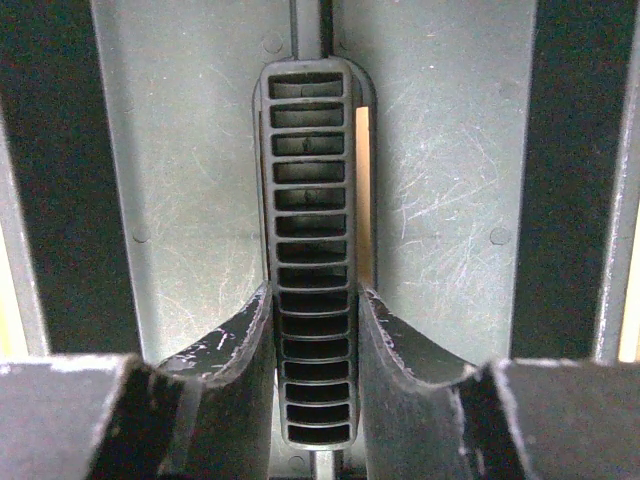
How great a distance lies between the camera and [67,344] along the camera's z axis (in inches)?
5.57

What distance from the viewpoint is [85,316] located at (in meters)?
0.149

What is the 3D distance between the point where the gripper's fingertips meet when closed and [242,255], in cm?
4.2

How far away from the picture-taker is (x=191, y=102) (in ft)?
0.514

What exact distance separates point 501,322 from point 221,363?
5.49 inches

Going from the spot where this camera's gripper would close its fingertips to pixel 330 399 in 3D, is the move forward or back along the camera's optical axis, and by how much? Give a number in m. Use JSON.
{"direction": "back", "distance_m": 0.021}

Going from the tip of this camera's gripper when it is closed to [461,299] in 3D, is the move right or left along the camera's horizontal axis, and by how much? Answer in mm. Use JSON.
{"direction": "right", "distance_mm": 62}

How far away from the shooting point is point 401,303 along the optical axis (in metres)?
0.173

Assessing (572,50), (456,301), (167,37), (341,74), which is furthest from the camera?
(456,301)

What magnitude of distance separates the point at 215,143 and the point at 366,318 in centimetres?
9.8

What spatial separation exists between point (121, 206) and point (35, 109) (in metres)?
0.049

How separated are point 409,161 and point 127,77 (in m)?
0.118

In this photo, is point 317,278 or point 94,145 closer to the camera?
point 317,278

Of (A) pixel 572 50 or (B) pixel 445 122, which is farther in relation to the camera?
(B) pixel 445 122

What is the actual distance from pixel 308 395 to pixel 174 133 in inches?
4.52

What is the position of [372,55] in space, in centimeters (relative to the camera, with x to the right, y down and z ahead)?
(1.9, -7.3, 15.1)

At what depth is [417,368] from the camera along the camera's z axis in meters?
0.072

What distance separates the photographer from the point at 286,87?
0.113 meters

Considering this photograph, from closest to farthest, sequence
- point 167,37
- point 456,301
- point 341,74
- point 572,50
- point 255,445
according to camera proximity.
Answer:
1. point 255,445
2. point 341,74
3. point 572,50
4. point 167,37
5. point 456,301

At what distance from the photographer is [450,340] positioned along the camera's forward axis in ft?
0.576

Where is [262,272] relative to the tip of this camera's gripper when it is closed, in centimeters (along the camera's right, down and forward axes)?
(-2.5, -0.7, 2.1)

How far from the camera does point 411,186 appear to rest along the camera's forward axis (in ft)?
0.532

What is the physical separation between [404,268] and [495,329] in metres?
0.050

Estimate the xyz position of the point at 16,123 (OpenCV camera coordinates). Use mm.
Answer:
(-96, -38, 121)

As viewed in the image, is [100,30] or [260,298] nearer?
[260,298]

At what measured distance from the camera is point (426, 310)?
0.568 feet

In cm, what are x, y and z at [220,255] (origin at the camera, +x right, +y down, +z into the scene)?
(-4.5, 0.5, 16.9)
